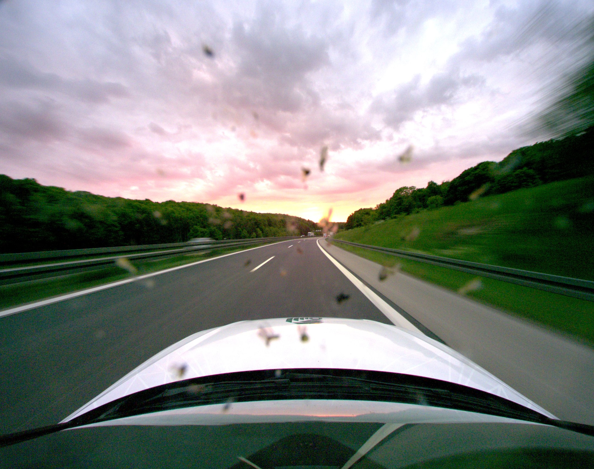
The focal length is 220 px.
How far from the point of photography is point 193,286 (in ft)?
22.4

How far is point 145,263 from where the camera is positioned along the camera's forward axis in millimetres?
10743

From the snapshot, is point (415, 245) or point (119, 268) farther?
point (415, 245)

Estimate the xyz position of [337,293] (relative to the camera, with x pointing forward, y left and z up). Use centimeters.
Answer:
(574, -93, -154)

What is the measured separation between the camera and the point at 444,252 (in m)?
9.44

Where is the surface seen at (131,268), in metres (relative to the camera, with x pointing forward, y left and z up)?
(9.66, 7.36, -1.49)

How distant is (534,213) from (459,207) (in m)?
9.19

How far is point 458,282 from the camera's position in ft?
19.4

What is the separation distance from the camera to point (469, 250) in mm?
9548

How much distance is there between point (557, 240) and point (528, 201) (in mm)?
5008

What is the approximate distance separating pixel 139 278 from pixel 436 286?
985 centimetres

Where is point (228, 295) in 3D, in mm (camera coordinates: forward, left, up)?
(5708, 1874, -1577)

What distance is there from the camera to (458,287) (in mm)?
5699

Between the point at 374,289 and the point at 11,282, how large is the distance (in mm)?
9011

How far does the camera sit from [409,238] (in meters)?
16.5

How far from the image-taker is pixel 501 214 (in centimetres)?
1073

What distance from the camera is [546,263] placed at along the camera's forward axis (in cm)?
661

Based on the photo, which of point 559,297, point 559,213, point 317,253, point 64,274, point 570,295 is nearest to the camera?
point 570,295

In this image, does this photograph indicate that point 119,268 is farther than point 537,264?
Yes

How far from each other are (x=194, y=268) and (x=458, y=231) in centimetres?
1337

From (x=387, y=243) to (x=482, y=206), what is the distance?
292 inches

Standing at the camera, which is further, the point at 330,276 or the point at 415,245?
the point at 415,245

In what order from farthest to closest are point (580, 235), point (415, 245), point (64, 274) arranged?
point (415, 245) > point (580, 235) > point (64, 274)
